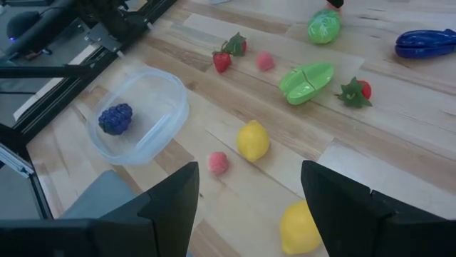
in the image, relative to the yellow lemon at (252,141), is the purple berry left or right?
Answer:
Left.
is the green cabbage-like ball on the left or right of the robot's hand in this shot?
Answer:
Right.
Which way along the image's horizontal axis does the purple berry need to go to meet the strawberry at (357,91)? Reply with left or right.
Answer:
Right.
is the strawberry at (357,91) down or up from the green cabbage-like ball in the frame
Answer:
Down.
